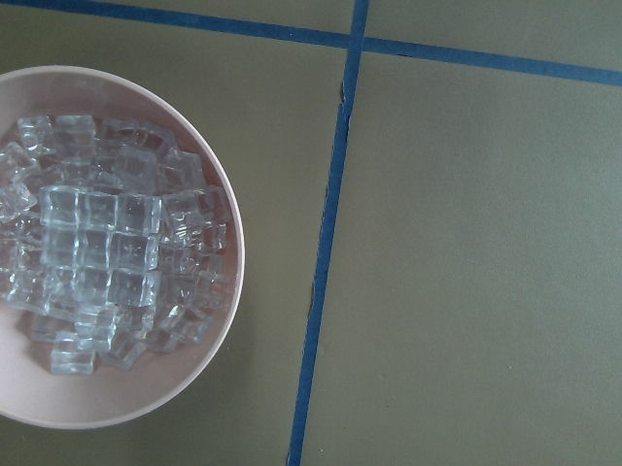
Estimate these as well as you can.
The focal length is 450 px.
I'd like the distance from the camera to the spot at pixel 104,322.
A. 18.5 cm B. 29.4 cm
B
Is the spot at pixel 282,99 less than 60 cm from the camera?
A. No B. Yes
B
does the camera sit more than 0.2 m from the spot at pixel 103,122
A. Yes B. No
A
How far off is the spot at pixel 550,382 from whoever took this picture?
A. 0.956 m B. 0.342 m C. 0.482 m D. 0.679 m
B
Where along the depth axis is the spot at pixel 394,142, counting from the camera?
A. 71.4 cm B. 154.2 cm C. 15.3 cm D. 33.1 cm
D
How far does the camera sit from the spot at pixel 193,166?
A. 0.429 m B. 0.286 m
B
